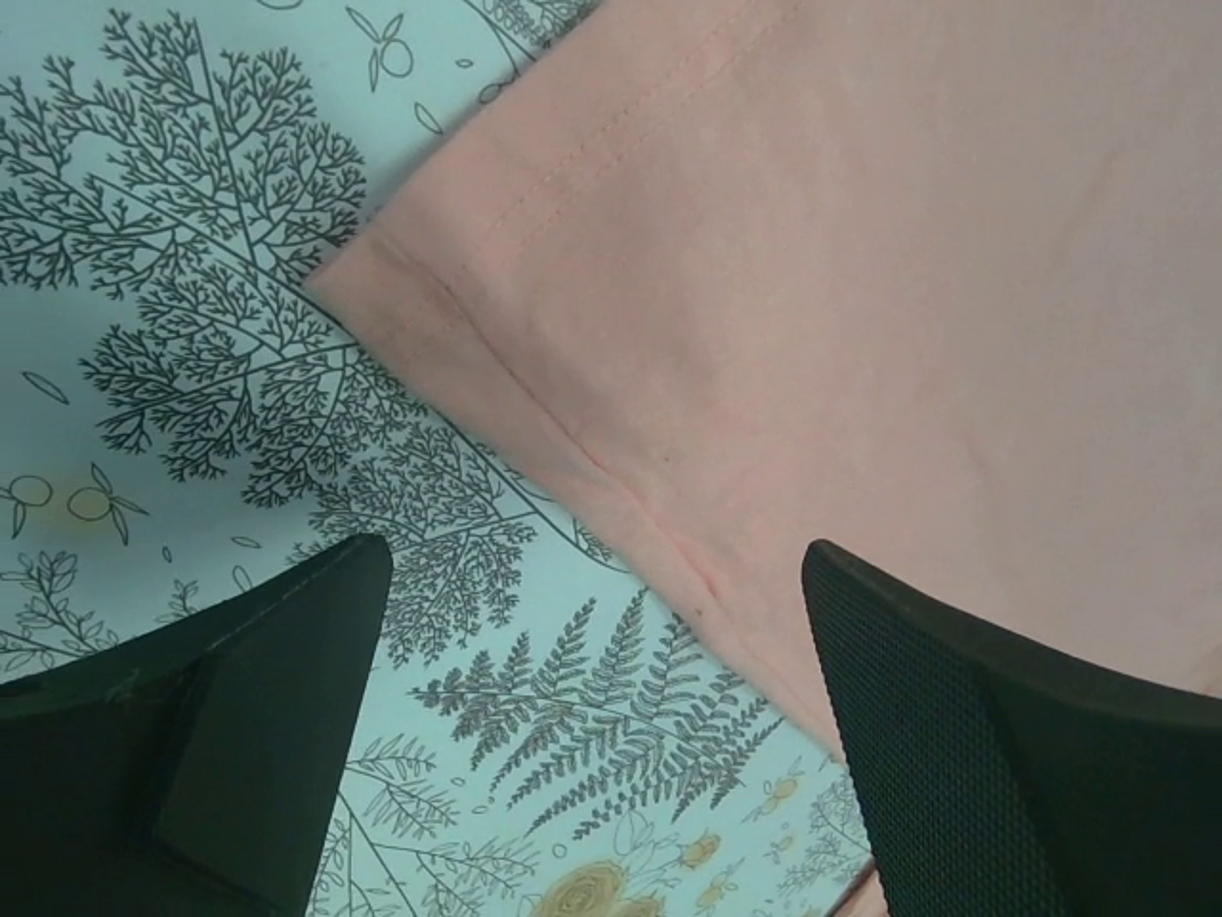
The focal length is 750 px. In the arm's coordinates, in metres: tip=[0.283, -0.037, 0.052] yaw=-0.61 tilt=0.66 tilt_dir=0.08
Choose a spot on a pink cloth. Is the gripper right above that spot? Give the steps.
Pink cloth: at (774, 276)
Going straight down, the gripper lands at: (509, 478)
Error right in the image ≈ 0.073 m
Error up in the image ≈ 0.040 m
Image right, in the arm's axes = (cos(yaw), sin(yaw)) = (cos(-0.61), sin(-0.61)) = (0.820, -0.573)
Image up, in the arm's axes = (-sin(yaw), cos(yaw)) = (0.573, 0.820)
Move = error right × image right + error up × image up = 0.073 × (0.820, -0.573) + 0.040 × (0.573, 0.820) = (0.083, -0.009) m
Target = tip + move = (0.283, -0.037) + (0.083, -0.009) = (0.366, -0.046) m
Distance to move = √(0.083² + (-0.009)²) = 0.083 m
Lined up (within 0.02 m)? 0.083 ≥ 0.02, so no
